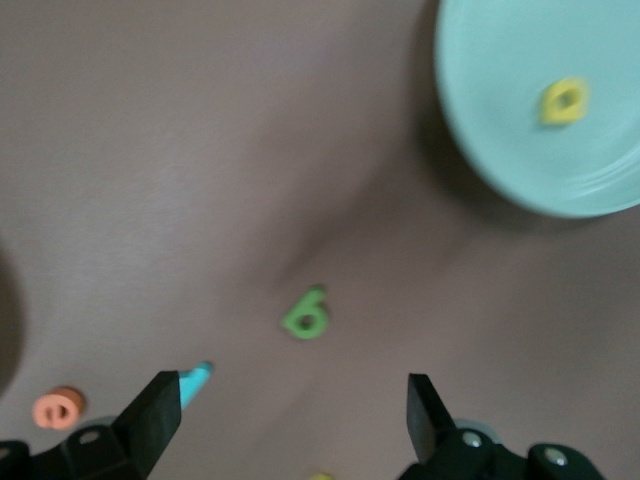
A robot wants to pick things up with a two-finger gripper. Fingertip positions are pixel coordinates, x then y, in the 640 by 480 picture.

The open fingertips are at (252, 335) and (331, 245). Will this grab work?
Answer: No

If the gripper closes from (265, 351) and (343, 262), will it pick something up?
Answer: Yes

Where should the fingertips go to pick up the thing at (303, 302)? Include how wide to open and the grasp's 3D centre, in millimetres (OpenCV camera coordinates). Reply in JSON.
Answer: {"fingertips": [[284, 291], [335, 333]], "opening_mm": 46, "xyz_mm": [-8, 47, 257]}

